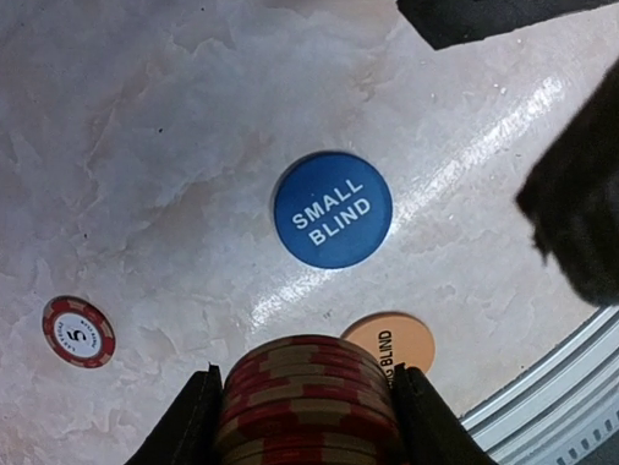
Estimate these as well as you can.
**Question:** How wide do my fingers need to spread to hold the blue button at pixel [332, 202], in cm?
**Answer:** 4.8 cm.

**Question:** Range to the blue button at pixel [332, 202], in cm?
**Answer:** 17.3 cm.

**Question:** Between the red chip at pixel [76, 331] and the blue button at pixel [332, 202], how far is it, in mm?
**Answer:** 138 mm.

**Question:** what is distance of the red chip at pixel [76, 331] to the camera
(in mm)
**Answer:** 182 mm.

